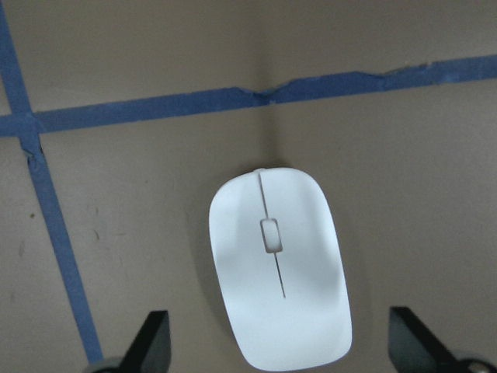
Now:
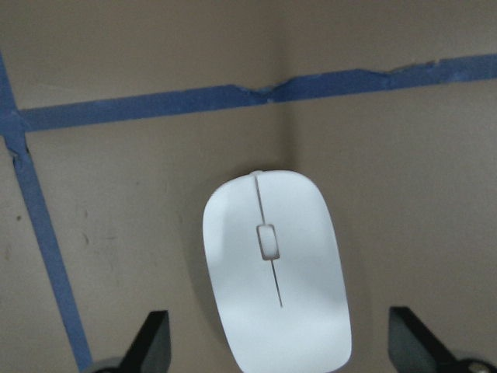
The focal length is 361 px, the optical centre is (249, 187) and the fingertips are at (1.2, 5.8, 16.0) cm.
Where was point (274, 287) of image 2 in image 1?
[277, 279]
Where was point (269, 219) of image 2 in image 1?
[272, 214]
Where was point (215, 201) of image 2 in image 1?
[220, 197]
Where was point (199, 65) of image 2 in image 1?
[205, 69]
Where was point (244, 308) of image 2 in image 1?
[249, 300]
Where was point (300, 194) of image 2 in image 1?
[301, 190]
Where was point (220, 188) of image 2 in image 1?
[225, 185]
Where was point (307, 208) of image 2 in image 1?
[308, 203]
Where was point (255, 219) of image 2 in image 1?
[259, 214]
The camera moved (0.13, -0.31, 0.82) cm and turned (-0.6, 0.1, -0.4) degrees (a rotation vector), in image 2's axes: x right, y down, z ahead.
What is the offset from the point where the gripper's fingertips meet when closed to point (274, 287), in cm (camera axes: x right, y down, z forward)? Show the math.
Match in image 1: (277, 279)
Lens distortion: small
With the camera's turn undone = (277, 279) rotated by (0.6, -0.1, 0.4) degrees = (276, 275)
Disparity in y = 275 - 287 = -12 px
Pixels from centre = 275 - 187 = 88 px
Depth = (focal length · move down - pixels from centre · move ahead) / disparity = (361 · (-0.31) - 88 · 0.82) / (-12) = (-111.91 - 72.16) / (-12) = -184.07 / (-12) = 15.3 cm
Right of the camera = (x - centre x) · depth / focal length = (274 - 249) · 15.3 / 361 = 1.1 cm
Down from the camera = (y - centre y) · depth / focal length = (287 - 187) · 15.3 / 361 = 4.2 cm
From the fingertips = (right, down, depth) - fingertips = (1.1, 4.2, 15.3) - (1.2, 5.8, 16.0) = (-0.1, -1.6, -0.7) cm
Between the fingers? maybe
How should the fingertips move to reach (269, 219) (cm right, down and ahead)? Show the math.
Match in image 1: (272, 214)
Lens distortion: small
With the camera's turn undone = (272, 214) rotated by (0.6, -0.1, 0.4) degrees = (271, 210)
Disparity in y = 210 - 219 = -9 px, too small to triangulate
Estimated depth ≈ 15.1 cm
Right of the camera = (x - centre x) · depth / focal length = (269 - 249) · 15.1 / 361 = 0.8 cm
Down from the camera = (y - centre y) · depth / focal length = (219 - 187) · 15.1 / 361 = 1.3 cm
From the fingertips = (right, down, depth) - fingertips = (0.8, 1.3, 15.1) - (1.2, 5.8, 16.0) = (-0.4, -4.5, -0.9) cm
Between the fingers? no
